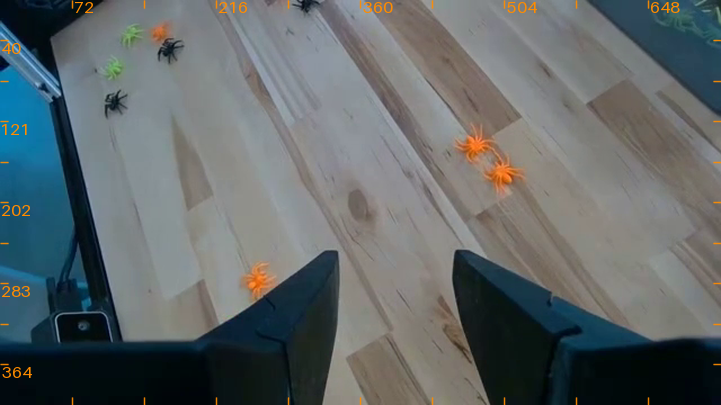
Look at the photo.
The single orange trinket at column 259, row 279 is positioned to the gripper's left.
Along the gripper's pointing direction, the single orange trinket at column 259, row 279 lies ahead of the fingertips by 176mm.
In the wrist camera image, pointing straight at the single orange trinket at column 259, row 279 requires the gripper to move down.
